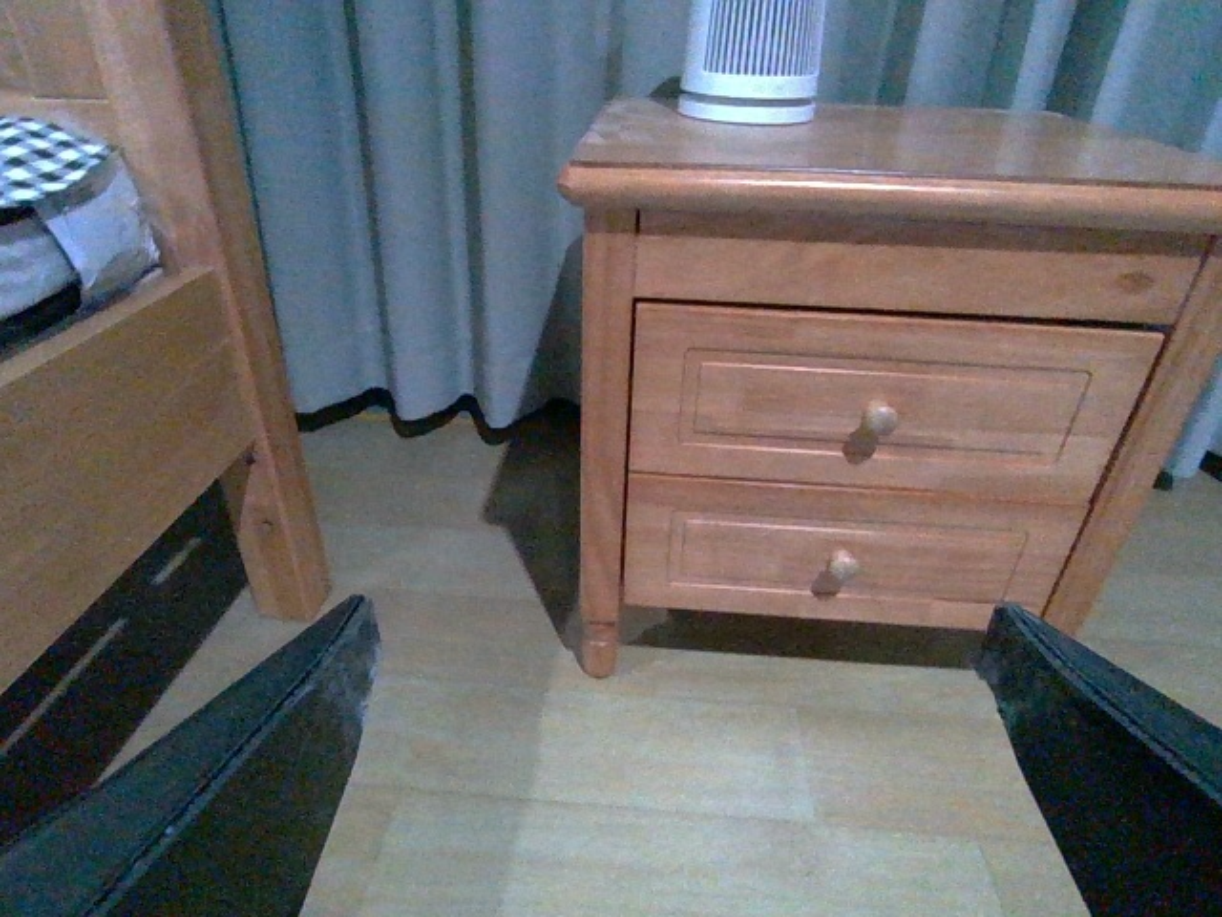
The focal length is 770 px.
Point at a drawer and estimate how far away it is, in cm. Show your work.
Pixel: (1003, 409)
Opposite edges: (632, 387), (1125, 418)
Size in pixels = sqrt((1125 - 632)**2 + (418 - 387)**2) = 494 px
Physical size ~ 35.3 cm
Depth = focal length * physical size / size in pixels = 770 * 35.3 / 494 = 55.0 cm
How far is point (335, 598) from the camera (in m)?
0.814
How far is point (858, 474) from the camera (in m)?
0.577
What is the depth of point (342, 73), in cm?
87.0
